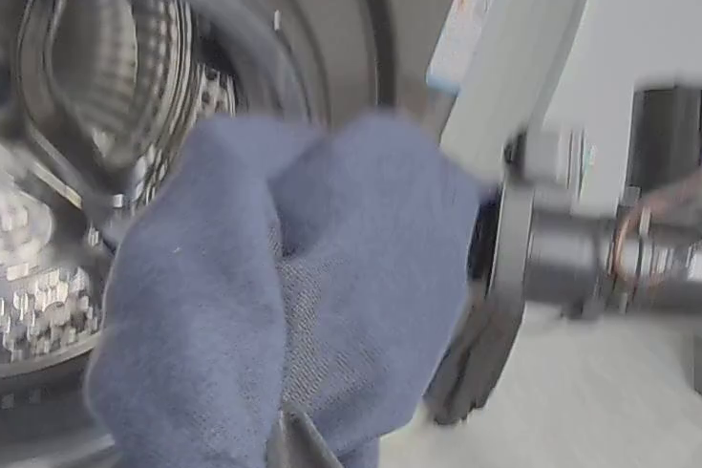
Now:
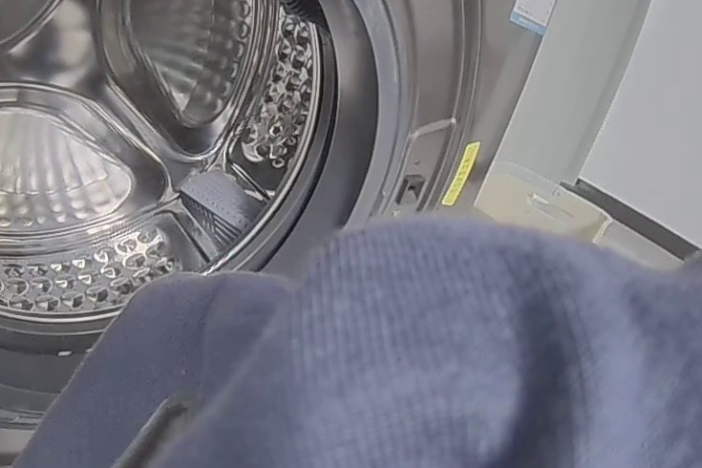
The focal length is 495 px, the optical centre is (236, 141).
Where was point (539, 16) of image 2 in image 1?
[454, 76]
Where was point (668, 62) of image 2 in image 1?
[586, 104]
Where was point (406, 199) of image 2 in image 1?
hidden
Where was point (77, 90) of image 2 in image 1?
out of view
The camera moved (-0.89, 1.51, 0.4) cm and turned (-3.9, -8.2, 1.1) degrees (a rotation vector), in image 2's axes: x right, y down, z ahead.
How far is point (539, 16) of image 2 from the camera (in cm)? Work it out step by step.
In image 1: (454, 76)
Lens distortion: too large to triangulate
Depth by eye ≈ 33.5 cm
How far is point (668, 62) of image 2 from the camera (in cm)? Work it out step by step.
In image 1: (586, 104)
Lens distortion: too large to triangulate
Depth by eye ≈ 177.9 cm
